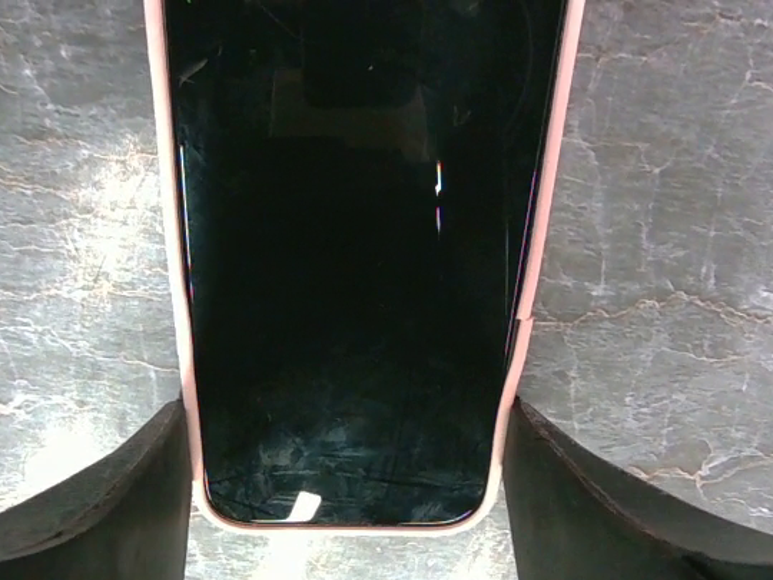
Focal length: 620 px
What's the approach-axis offset to the phone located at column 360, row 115 from the fingertips?
2.6cm
